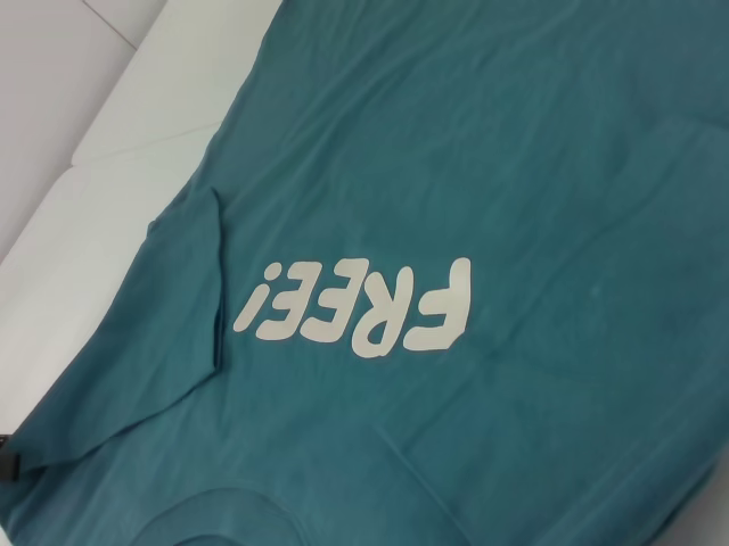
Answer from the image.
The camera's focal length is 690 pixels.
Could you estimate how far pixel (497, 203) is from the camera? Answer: about 35.2 centimetres
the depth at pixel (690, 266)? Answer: about 26.3 centimetres
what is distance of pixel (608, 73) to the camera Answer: about 35.2 centimetres
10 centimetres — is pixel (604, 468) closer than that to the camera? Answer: no
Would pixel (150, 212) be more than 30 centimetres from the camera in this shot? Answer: yes
